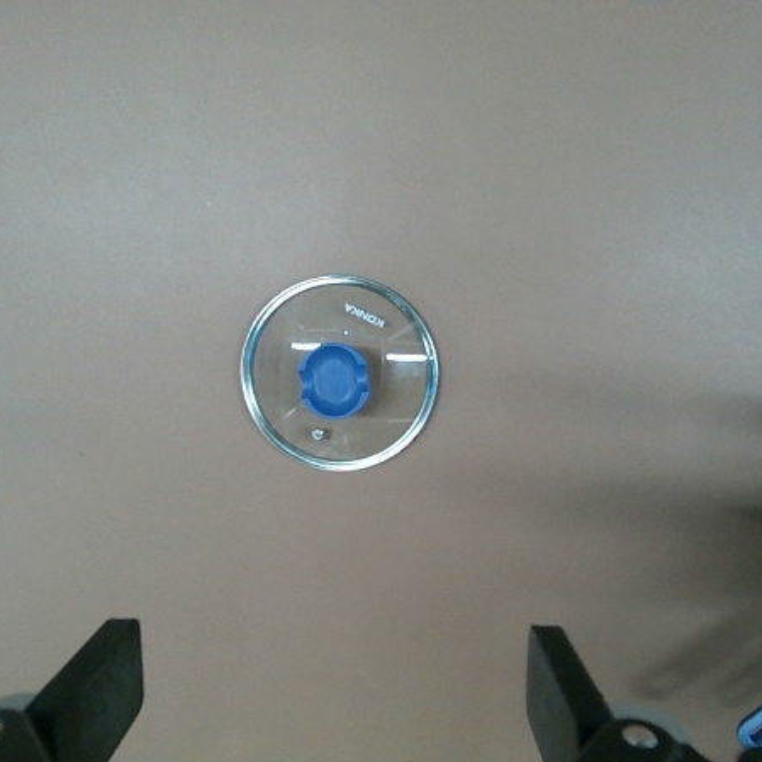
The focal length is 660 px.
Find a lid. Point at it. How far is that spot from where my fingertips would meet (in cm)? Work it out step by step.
Where the fingertips would meet: pixel (335, 663), depth ≈ 16.4 cm
Lid: pixel (340, 369), depth ≈ 52.3 cm
Ahead = object depth − fingertip depth = 52.3 − 16.4 = 35.9 cm
Right of the fingertips ≈ -1.9 cm
Down from the fingertips ≈ -9.8 cm
Distance = √(ahead² + right² + down²) = √(35.9² + (-1.9)² + (-9.8)²) = 37.3 cm
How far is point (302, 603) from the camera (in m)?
0.62
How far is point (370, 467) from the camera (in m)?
0.60
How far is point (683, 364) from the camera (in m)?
0.57
